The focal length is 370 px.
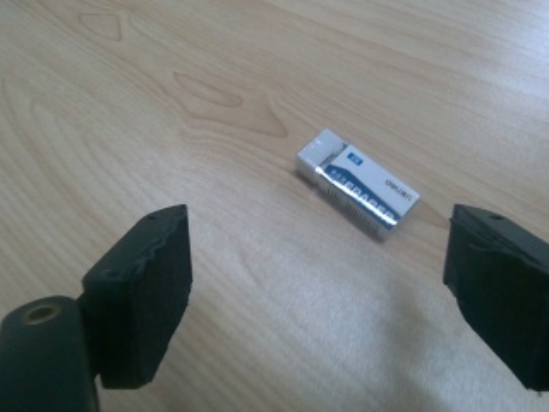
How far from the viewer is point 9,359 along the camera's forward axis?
5.4cm

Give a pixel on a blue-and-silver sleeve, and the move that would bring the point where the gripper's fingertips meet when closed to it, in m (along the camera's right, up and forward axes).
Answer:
(359,189), offset (0.017, 0.012, 0.016)

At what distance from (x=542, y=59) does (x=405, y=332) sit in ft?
0.480

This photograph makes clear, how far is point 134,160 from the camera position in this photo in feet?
0.490

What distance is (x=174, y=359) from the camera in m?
0.116

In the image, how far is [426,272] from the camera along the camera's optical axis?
0.125 m

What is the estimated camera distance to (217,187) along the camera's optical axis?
0.466 ft

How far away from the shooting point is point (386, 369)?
11.2cm

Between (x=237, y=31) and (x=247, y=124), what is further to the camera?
(x=237, y=31)

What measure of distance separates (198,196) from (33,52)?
0.118 meters

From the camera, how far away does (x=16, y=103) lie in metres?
0.165

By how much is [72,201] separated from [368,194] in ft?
0.356

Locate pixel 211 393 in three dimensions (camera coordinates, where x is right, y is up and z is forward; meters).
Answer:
(-0.018, -0.056, 0.111)

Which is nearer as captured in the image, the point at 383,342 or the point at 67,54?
the point at 383,342

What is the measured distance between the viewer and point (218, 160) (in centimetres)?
14.8

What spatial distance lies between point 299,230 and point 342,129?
49mm

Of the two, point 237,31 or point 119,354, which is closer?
point 119,354

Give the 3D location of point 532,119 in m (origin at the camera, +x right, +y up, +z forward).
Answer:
(0.110, 0.037, 0.153)
